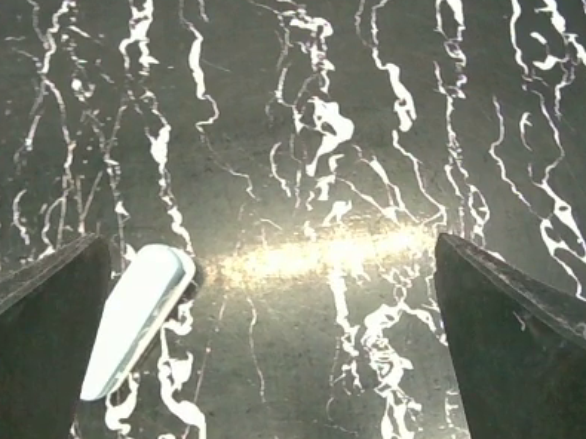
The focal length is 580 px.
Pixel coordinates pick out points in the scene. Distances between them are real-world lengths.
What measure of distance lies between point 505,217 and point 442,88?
10.1 cm

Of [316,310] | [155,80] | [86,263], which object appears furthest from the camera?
[155,80]

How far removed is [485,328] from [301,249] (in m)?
0.287

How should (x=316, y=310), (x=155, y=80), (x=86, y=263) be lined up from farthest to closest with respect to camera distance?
(x=155, y=80) > (x=316, y=310) > (x=86, y=263)

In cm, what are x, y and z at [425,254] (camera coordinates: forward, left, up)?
(39.8, -8.9, -2.3)

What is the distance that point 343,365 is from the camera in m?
0.389

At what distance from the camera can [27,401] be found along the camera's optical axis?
103 mm

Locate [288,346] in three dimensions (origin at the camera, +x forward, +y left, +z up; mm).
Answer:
(392, 3, -83)

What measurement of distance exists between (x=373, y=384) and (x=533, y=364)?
0.989ft

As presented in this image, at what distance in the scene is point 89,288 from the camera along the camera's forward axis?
0.442ft

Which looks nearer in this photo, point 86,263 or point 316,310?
point 86,263

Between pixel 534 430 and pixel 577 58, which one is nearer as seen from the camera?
pixel 534 430

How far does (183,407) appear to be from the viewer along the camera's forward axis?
389 mm

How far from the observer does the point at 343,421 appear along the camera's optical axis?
38.3cm

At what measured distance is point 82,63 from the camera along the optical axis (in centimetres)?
43.4

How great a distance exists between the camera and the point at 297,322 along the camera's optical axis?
395mm

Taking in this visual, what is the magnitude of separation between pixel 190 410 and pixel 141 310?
0.266 ft

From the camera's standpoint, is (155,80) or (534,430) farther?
(155,80)

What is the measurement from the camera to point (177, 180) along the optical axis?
1.361 feet

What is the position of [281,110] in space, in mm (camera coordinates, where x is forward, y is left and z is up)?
(420, 9, 80)

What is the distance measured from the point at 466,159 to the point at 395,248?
8.1cm

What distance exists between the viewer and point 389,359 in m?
0.388

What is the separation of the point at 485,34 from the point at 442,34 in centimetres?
3.1
